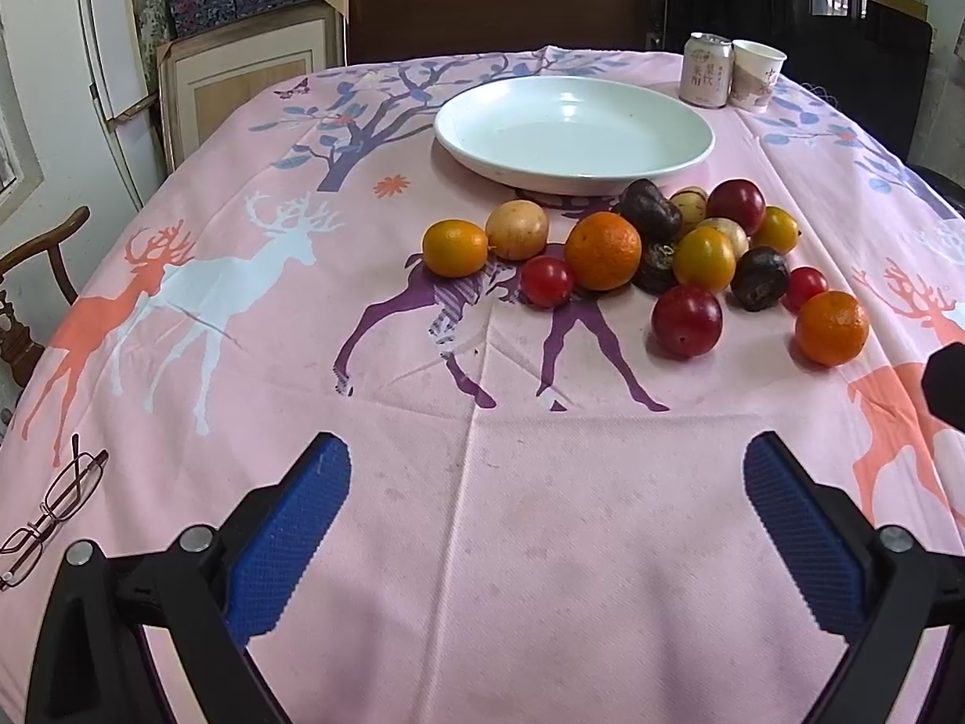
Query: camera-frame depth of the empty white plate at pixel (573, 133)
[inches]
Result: 18.0 inches
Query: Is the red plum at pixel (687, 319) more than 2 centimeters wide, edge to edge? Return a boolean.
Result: true
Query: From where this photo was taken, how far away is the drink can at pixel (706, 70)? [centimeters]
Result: 52.3 centimeters
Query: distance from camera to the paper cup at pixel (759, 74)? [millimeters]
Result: 514 millimeters
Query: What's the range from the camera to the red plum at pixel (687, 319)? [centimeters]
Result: 24.0 centimeters
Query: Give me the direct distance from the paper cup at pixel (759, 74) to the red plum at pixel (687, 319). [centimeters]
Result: 44.8 centimeters
